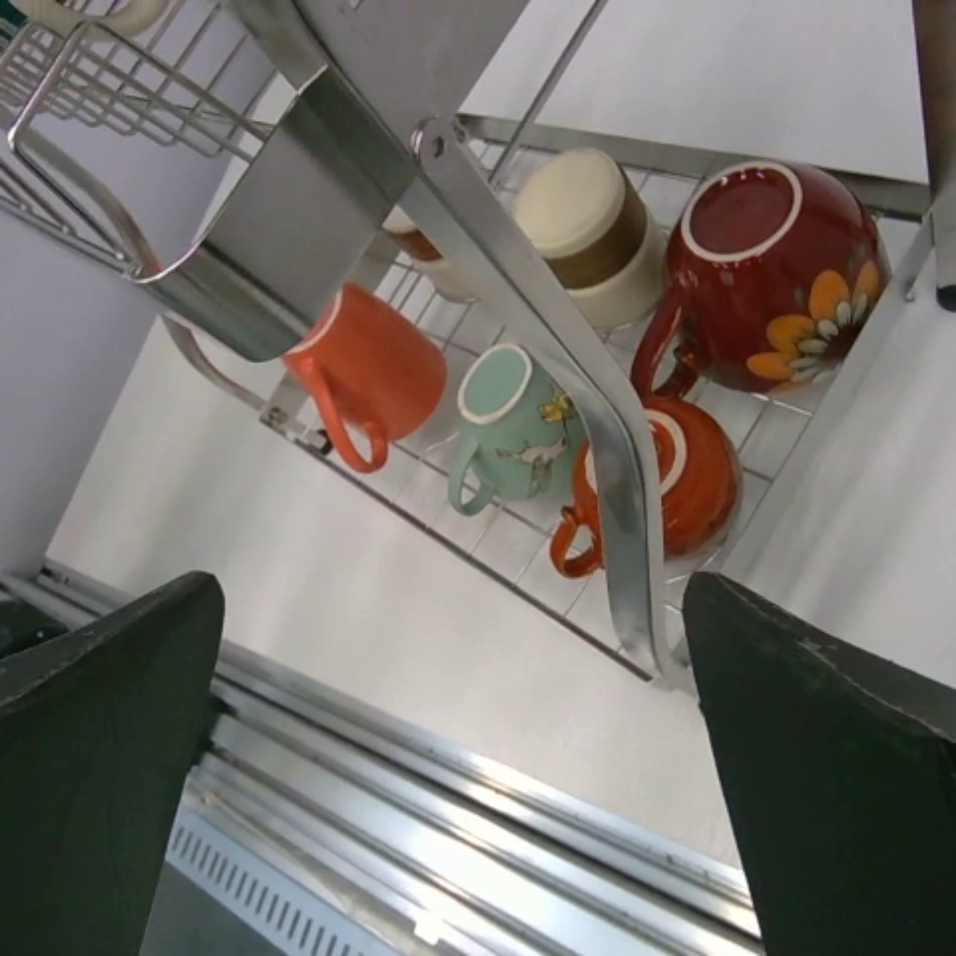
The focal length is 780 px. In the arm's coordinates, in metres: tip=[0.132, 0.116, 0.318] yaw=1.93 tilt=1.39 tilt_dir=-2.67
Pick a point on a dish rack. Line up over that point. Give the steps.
Dish rack: pixel (361, 134)
Where the gripper would land: (781, 776)
Offset right in the image: about 0.012 m, after correcting for the viewing angle (in raw pixels, the point is left of the landing spot)
Offset up in the image: about 0.066 m
Image right, in the arm's axes = (cos(yaw), sin(yaw)) = (cos(1.93), sin(1.93)) = (-0.352, 0.936)
Image up, in the arm's axes = (-sin(yaw), cos(yaw)) = (-0.936, -0.352)
Move = offset right * image right + offset up * image up = 0.012 * (-0.352, 0.936) + 0.066 * (-0.936, -0.352) = (-0.066, -0.012) m
Target = tip + move = (0.132, 0.116) + (-0.066, -0.012) = (0.066, 0.104) m
Distance to move = sqrt((-0.066)^2 + (-0.012)^2) = 0.067 m
Lined up to begin with (within 0.02 m)? 0.067 >= 0.02, so no
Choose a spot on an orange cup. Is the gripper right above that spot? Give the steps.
Orange cup: pixel (371, 369)
Where the gripper would land: (781, 776)
Offset right in the image: about -0.177 m
Offset up in the image: about 0.236 m
Image right, in the arm's axes = (cos(yaw), sin(yaw)) = (cos(1.93), sin(1.93)) = (-0.352, 0.936)
Image up, in the arm's axes = (-sin(yaw), cos(yaw)) = (-0.936, -0.352)
Move = offset right * image right + offset up * image up = -0.177 * (-0.352, 0.936) + 0.236 * (-0.936, -0.352) = (-0.159, -0.249) m
Target = tip + move = (0.132, 0.116) + (-0.159, -0.249) = (-0.027, -0.133) m
Distance to move = sqrt((-0.159)^2 + (-0.249)^2) = 0.295 m
Lined up (within 0.02 m)? 0.295 >= 0.02, so no
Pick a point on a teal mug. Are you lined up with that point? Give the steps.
Teal mug: pixel (520, 423)
Where the gripper would land: (781, 776)
Offset right in the image: about -0.085 m
Offset up in the image: about 0.176 m
Image right, in the arm's axes = (cos(yaw), sin(yaw)) = (cos(1.93), sin(1.93)) = (-0.352, 0.936)
Image up, in the arm's axes = (-sin(yaw), cos(yaw)) = (-0.936, -0.352)
Move = offset right * image right + offset up * image up = -0.085 * (-0.352, 0.936) + 0.176 * (-0.936, -0.352) = (-0.135, -0.142) m
Target = tip + move = (0.132, 0.116) + (-0.135, -0.142) = (-0.003, -0.026) m
Distance to move = sqrt((-0.135)^2 + (-0.142)^2) = 0.196 m
Lined up (within 0.02 m)? 0.196 >= 0.02, so no
